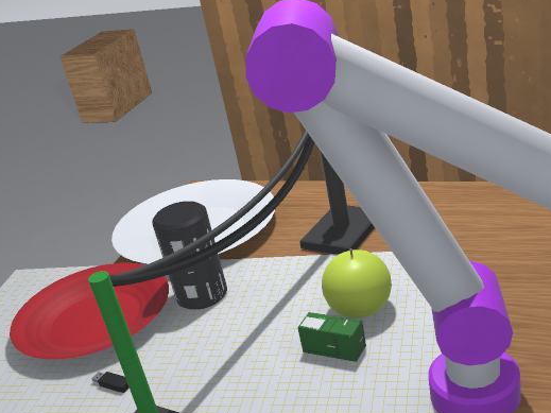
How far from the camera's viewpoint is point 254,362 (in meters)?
0.842

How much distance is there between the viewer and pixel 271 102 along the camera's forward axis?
1.851 ft

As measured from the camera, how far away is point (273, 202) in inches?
34.95

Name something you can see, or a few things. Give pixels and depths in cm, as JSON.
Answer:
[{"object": "box", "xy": [332, 337], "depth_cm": 80.6}, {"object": "USB stick", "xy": [112, 381], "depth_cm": 84.6}, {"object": "plate", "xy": [76, 314], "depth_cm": 98.9}, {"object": "can", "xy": [175, 235], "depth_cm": 90.0}]

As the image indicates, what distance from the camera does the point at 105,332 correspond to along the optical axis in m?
0.941

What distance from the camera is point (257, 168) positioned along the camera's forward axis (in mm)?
1477

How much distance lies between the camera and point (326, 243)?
1.006 meters

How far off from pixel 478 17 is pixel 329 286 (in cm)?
56.7

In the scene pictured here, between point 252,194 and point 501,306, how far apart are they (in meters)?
0.575

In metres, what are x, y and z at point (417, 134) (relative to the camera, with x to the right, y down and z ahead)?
(0.103, -0.052, 0.552)

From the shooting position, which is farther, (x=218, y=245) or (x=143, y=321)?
(x=143, y=321)

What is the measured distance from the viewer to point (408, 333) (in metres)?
0.834

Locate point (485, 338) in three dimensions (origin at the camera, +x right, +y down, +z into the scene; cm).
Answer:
(18.1, 11.3, 65.0)

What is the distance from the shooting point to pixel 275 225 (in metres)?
1.107

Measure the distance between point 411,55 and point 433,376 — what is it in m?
0.679

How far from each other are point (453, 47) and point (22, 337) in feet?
2.533
